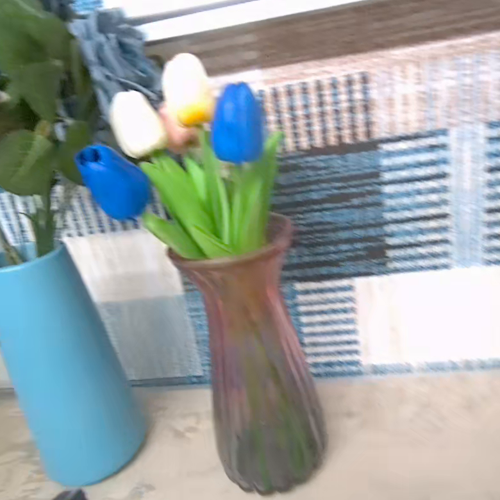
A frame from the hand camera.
**Question:** What horizontal direction, left or right, takes the vase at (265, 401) to the cream tulip at (137, 126) in this picture?
A. left B. right
**Answer:** A

**Question:** Horizontal direction for moving the vase to the blue tulip at (120, 188)? (left/right)
A. right B. left
**Answer:** B

**Question:** Assess: is the cream tulip at (137, 126) too wide for a finger spread of 2 in?
A. Yes B. No
**Answer:** B

**Question:** Is the yellow tulip at (184, 78) found to the left or right of the vase in this wrist-cam image?
A. left B. right
**Answer:** A

**Question:** Is the blue tulip at (120, 188) narrow enough to fit between the fingers when they open to 3 in?
A. Yes B. No
**Answer:** A

**Question:** Taking the vase as the starting point, is the yellow tulip at (184, 78) up or down in the frame?
A. up B. down
**Answer:** A

